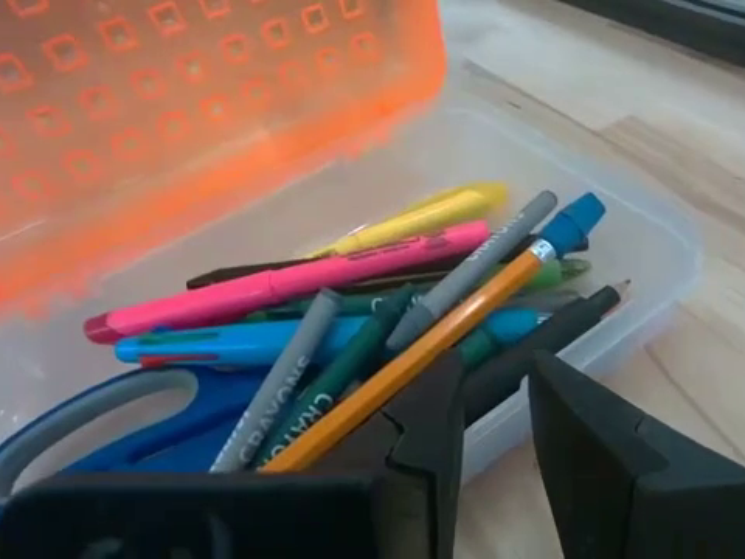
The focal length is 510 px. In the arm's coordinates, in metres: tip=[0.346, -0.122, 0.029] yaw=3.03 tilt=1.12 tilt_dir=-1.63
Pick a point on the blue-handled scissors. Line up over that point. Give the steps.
Blue-handled scissors: at (76, 443)
Spot straight below the gripper: (504, 424)
Error right in the image ≈ -0.137 m
Error up in the image ≈ 0.012 m, after correcting for the viewing angle (in raw pixels, the point is below the landing spot)
Image right, in the arm's axes = (cos(yaw), sin(yaw)) = (cos(3.03), sin(3.03)) = (-0.994, 0.111)
Image up, in the arm's axes = (-sin(yaw), cos(yaw)) = (-0.111, -0.994)
Move = error right × image right + error up × image up = -0.137 × (-0.994, 0.111) + 0.012 × (-0.111, -0.994) = (0.135, -0.027) m
Target = tip + move = (0.346, -0.122) + (0.135, -0.027) = (0.481, -0.149) m
Distance to move = √(0.135² + (-0.027)²) = 0.138 m
Lined up already (within 0.02 m)? 0.138 ≥ 0.02, so no
